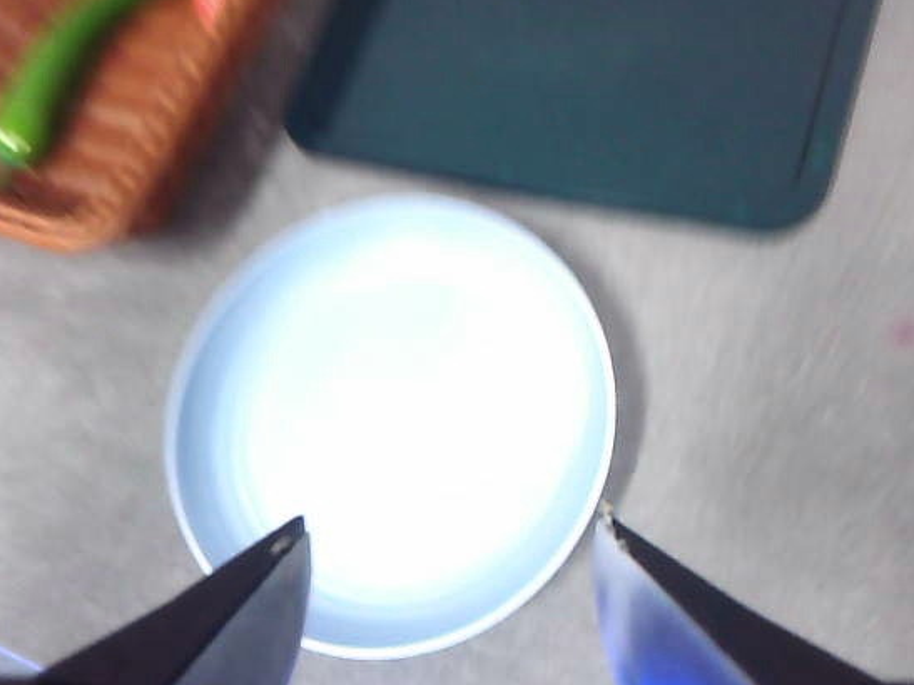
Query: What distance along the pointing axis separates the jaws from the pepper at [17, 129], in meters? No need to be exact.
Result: 0.30
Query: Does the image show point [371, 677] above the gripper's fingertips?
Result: No.
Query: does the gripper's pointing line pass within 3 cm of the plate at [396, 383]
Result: No.
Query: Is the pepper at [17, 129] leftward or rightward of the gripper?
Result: left
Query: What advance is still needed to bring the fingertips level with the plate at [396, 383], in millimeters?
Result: 207
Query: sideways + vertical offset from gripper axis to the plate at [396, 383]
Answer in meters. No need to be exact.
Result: 0.03 left, 0.05 down
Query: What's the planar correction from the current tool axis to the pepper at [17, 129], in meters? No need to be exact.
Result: 0.23 left, 0.06 up
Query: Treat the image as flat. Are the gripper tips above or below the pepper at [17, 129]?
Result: Below.
